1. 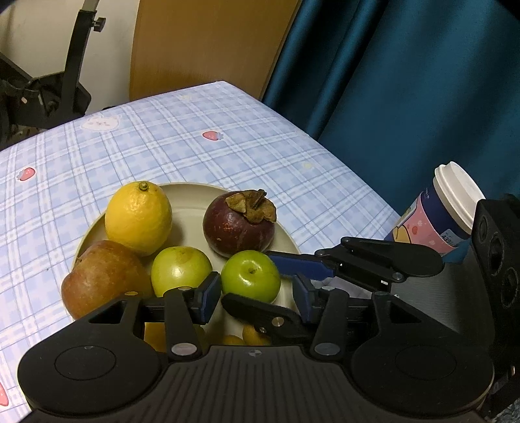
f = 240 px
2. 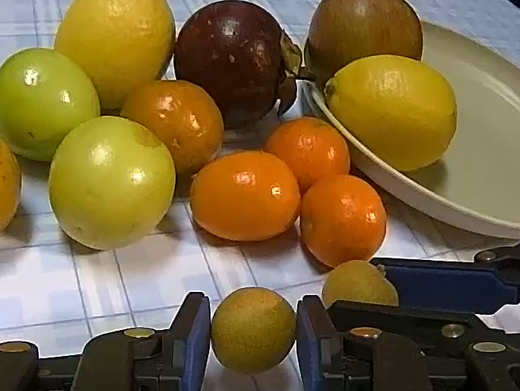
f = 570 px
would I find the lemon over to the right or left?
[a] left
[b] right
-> b
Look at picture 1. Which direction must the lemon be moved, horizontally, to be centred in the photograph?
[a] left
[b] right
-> b
